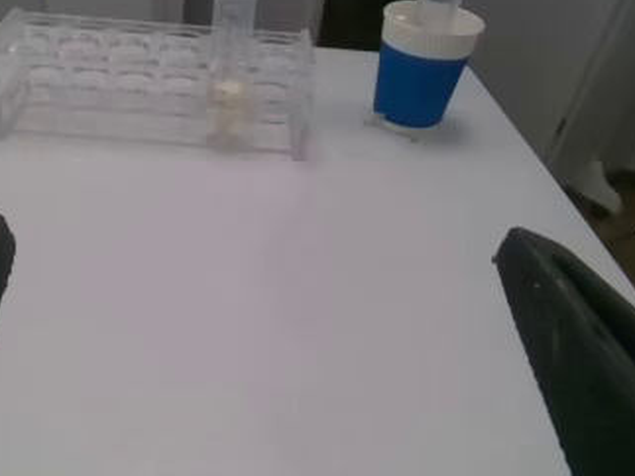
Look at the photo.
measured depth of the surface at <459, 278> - 41 centimeters
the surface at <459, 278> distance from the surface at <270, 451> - 18 centimeters
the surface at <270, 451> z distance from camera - 29 centimeters
